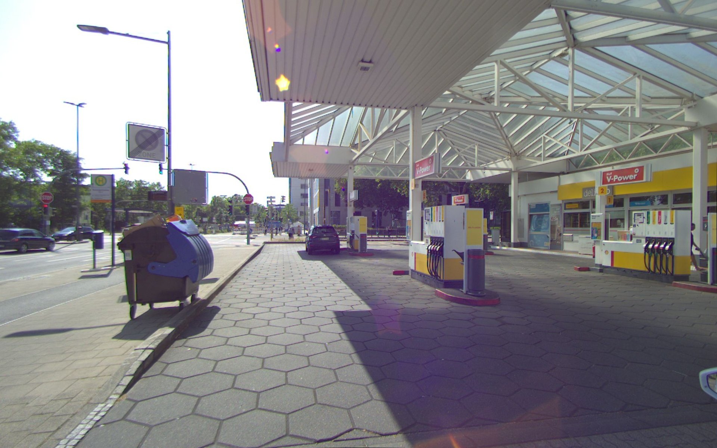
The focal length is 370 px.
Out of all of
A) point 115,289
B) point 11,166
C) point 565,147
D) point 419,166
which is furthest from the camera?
point 11,166

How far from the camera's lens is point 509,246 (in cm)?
2233

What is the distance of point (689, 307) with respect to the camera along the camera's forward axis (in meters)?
6.78

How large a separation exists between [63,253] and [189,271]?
1795cm

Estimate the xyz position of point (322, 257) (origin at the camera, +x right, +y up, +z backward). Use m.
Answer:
(-1.54, -1.19, -14.59)

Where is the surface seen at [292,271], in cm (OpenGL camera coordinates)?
(-197, -123, -1059)

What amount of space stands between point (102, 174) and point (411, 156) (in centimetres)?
1190

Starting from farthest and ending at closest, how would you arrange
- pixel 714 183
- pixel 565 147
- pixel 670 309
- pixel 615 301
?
1. pixel 565 147
2. pixel 714 183
3. pixel 615 301
4. pixel 670 309

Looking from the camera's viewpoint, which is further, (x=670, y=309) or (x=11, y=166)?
(x=11, y=166)

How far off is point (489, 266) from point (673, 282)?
474 cm

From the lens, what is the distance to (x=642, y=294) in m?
7.95

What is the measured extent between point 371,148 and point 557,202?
12138 millimetres

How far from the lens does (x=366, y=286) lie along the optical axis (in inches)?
333

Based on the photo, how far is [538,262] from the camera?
13696 millimetres

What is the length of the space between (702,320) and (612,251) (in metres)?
6.30

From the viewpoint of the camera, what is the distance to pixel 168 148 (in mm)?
11616

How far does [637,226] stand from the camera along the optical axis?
10966 mm

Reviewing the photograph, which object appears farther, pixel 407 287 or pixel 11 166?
pixel 11 166

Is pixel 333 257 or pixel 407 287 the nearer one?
pixel 407 287

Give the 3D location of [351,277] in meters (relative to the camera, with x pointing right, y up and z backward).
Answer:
(-0.25, -1.29, -9.73)

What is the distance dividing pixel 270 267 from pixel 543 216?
714 inches

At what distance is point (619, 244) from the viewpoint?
1153 centimetres

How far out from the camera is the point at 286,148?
2078cm
